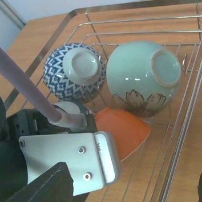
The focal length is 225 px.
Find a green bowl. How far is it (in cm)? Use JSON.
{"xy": [139, 77], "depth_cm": 29.4}
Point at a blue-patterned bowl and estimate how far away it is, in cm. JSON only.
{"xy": [67, 75], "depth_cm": 37.4}
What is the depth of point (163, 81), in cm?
29.1
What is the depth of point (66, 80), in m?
0.375
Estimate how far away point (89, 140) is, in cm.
17.1
